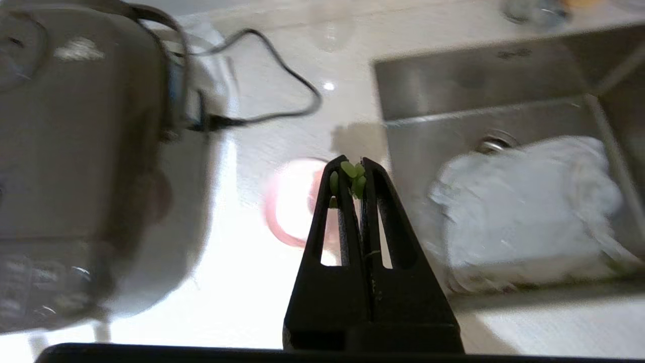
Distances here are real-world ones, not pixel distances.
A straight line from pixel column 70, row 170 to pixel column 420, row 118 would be 63.2cm long.
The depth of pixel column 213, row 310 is 42.8cm.
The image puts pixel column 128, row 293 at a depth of 30.7cm.
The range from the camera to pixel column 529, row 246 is 60.7cm.
